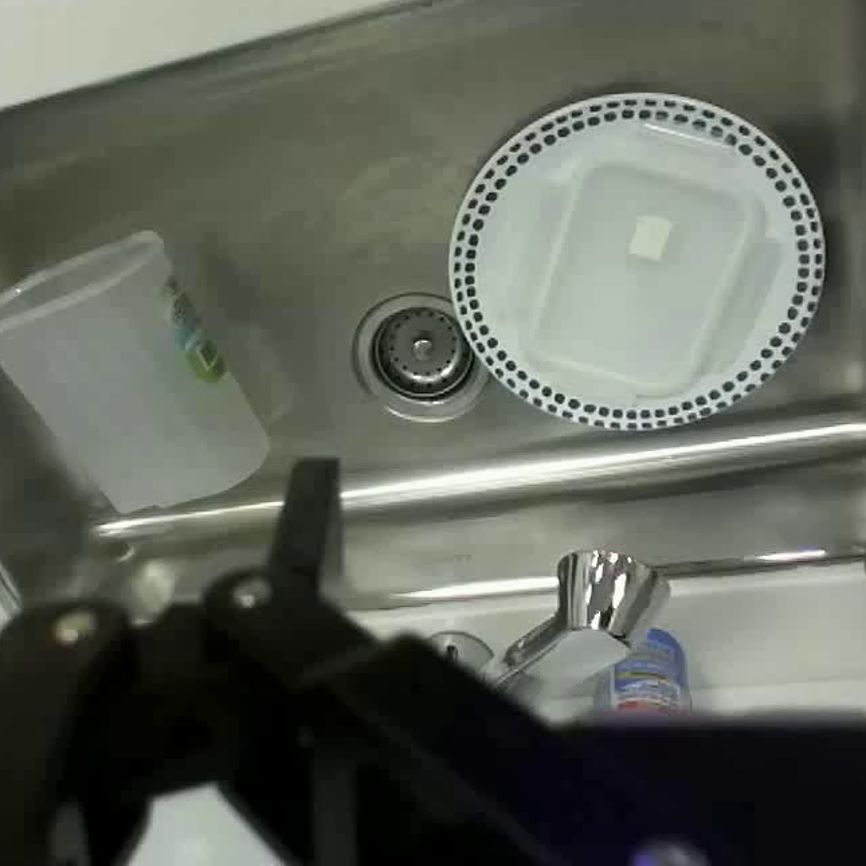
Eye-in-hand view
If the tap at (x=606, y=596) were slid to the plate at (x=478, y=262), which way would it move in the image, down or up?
up
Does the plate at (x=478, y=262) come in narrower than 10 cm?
no
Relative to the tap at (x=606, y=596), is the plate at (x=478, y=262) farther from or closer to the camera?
farther
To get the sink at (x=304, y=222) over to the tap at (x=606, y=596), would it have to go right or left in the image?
right
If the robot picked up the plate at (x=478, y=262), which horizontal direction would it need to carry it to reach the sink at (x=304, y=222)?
left
